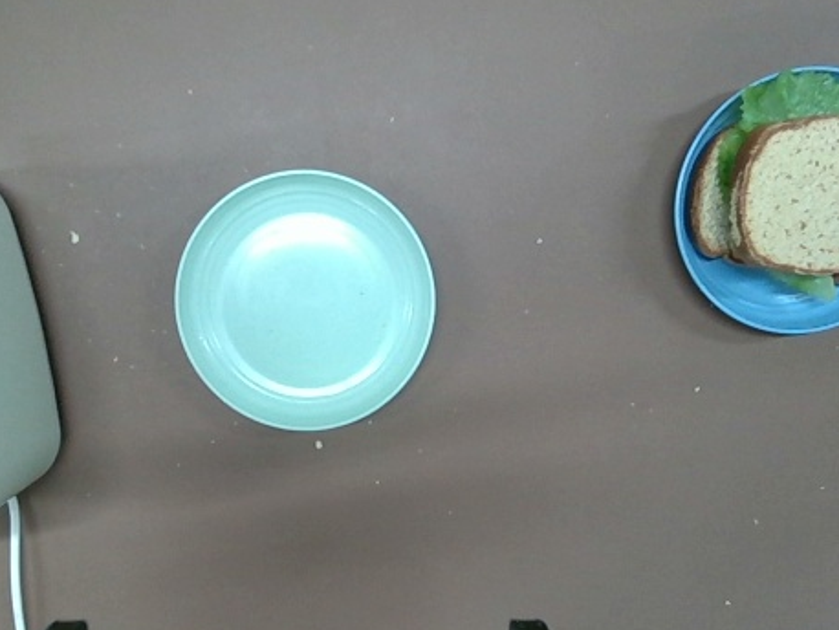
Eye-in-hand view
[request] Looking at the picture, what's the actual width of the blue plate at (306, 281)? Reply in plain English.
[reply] The physical width of the blue plate at (306, 281) comes out to 199 millimetres.
